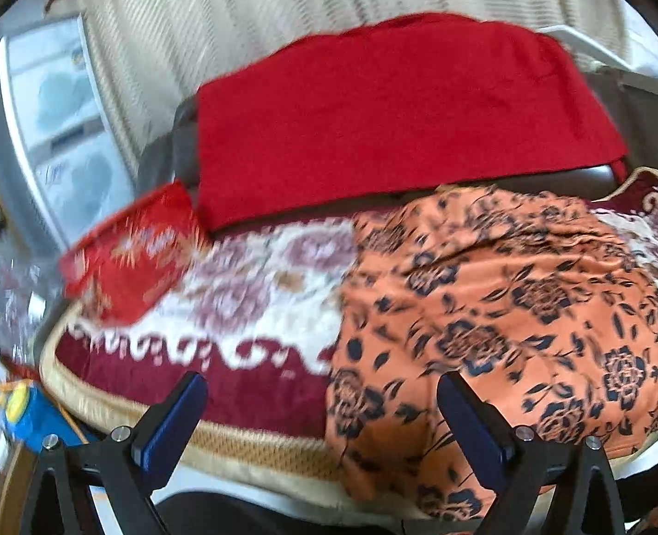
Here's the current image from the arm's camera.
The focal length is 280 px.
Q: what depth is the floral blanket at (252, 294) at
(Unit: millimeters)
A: The floral blanket at (252, 294) sits about 371 mm away.
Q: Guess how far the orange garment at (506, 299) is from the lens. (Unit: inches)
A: I'd estimate 9.5 in.
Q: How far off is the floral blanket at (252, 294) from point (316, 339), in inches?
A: 5.0 in
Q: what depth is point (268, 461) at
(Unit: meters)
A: Looks like 0.235 m.
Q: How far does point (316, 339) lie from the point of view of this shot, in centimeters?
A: I'd estimate 29.2 cm.
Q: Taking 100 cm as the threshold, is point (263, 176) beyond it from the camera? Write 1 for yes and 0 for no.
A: 0
